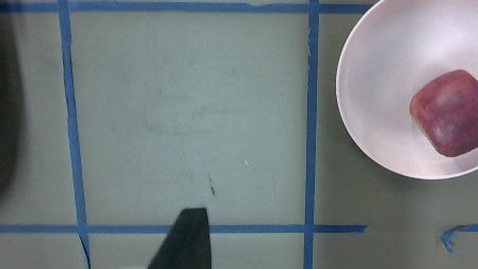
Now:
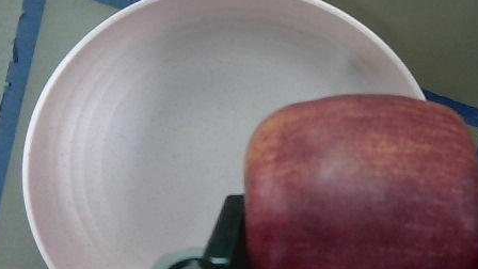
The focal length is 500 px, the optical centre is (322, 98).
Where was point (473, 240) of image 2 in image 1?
moved
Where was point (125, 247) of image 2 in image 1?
[385, 132]
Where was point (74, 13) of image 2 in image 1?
[333, 23]
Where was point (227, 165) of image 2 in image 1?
[424, 75]
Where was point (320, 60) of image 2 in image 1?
[457, 6]
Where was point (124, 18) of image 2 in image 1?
[367, 14]
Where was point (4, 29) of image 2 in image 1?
[303, 41]
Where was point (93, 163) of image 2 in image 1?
[360, 93]
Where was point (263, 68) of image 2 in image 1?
[429, 20]
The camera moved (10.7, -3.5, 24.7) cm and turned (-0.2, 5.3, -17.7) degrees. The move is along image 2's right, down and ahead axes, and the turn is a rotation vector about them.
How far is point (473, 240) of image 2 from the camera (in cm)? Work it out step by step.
In image 1: it moved, so can't triangulate
Depth by eye ≈ 12.3 cm
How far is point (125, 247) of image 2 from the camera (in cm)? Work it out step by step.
In image 1: (385, 132)
Lens distortion: small
Corrected for the turn = (385, 132) rotated by (0.2, -5.3, 17.7) degrees = (326, 140)
Parallax in x = 326 − 125 = 201 px
Pixels from centre = 326 − 322 = 4 px
Depth = (focal length × move right − pixels from centre × move ahead) ÷ parallax = (500 × 10.7 − 4 × 24.7) ÷ 201 = (5350 − 98.8) ÷ 201 = 5251.2 ÷ 201 = 26.1 cm
